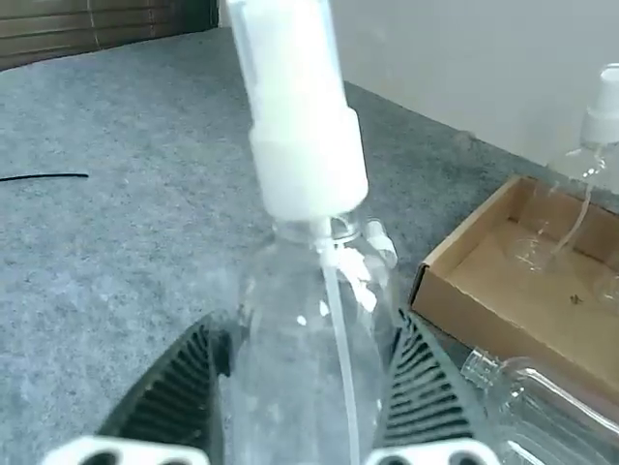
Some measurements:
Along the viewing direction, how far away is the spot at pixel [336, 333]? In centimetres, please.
Roughly 10.2 centimetres from the viewpoint.
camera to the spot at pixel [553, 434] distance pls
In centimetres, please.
Close to 23.2 centimetres.
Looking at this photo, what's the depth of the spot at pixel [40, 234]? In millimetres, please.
319 millimetres from the camera.
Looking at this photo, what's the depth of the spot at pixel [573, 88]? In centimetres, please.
Roughly 40.1 centimetres from the viewpoint.
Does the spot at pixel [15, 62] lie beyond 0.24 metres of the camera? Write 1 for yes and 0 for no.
1
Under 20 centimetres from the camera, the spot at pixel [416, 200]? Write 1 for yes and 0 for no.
0
